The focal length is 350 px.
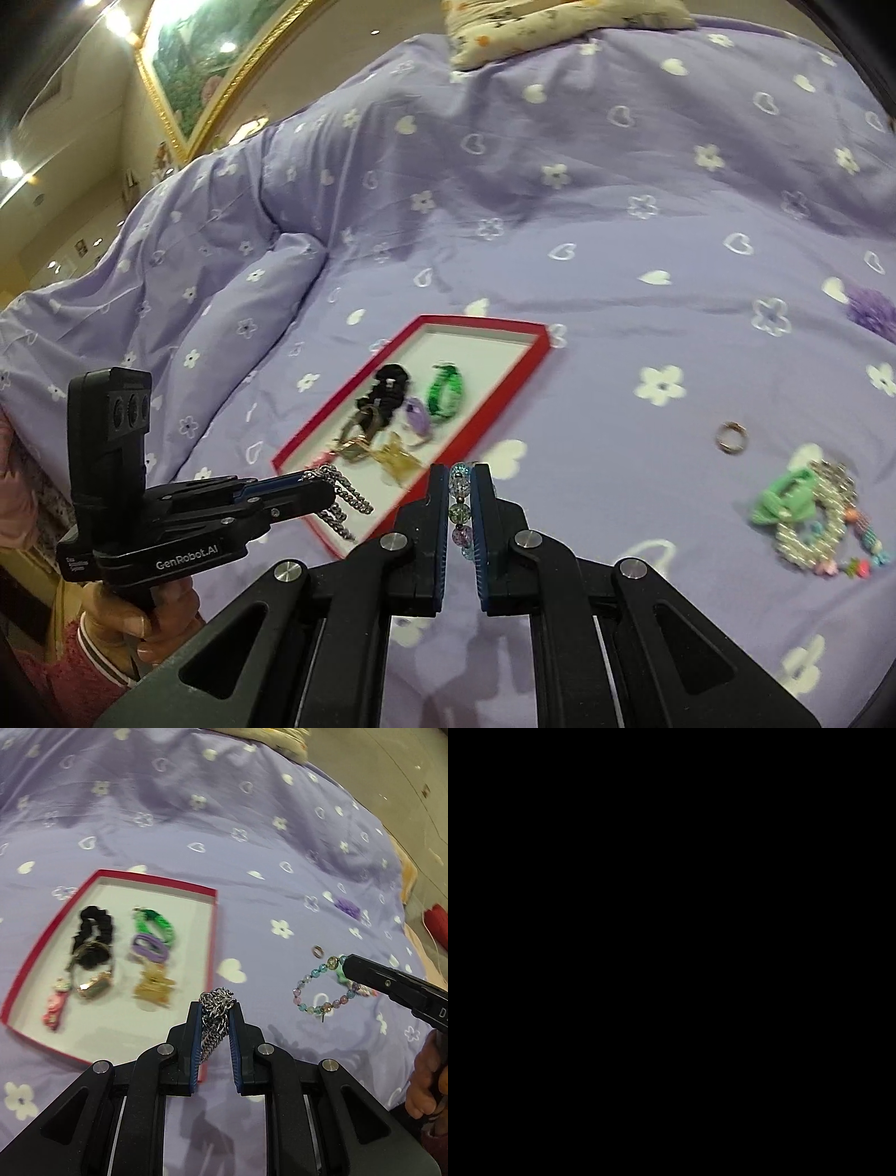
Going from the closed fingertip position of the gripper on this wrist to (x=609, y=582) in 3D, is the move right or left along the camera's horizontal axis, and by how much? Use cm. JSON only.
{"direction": "right", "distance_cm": 3.7}

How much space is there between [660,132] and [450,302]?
42.4cm

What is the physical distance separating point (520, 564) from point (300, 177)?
874 millimetres

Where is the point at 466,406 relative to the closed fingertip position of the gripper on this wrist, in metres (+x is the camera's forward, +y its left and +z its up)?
(0.212, -0.010, 0.015)

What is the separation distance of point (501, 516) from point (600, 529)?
136 mm

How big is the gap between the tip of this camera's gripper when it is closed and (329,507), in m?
0.10

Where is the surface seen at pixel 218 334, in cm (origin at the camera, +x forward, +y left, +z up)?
(60.6, 50.8, 10.7)

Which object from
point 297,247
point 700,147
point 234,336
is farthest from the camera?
point 297,247

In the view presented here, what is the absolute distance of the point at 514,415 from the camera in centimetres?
30.0

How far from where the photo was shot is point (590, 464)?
0.23 meters

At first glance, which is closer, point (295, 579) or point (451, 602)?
point (295, 579)

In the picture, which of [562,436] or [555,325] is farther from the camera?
[555,325]

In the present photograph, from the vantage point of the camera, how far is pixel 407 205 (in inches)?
22.37

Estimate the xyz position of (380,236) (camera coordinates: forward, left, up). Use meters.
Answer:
(0.633, 0.149, 0.295)

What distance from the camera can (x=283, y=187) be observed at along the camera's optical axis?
2.283ft

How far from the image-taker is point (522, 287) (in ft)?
1.43

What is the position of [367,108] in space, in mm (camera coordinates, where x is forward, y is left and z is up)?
(481, 167, 523)

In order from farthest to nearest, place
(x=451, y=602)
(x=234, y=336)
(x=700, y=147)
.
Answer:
1. (x=234, y=336)
2. (x=700, y=147)
3. (x=451, y=602)

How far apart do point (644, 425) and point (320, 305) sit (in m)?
0.68

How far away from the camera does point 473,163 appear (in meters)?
0.48

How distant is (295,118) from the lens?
0.67 metres

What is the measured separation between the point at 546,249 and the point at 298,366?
0.46 m

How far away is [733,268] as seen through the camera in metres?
0.28

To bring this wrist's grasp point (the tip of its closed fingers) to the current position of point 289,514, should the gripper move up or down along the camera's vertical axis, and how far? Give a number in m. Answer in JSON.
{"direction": "down", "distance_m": 0.035}

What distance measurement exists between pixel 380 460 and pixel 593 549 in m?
0.20

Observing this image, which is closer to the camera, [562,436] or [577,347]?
[562,436]

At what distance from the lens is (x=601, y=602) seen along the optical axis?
6.4 centimetres
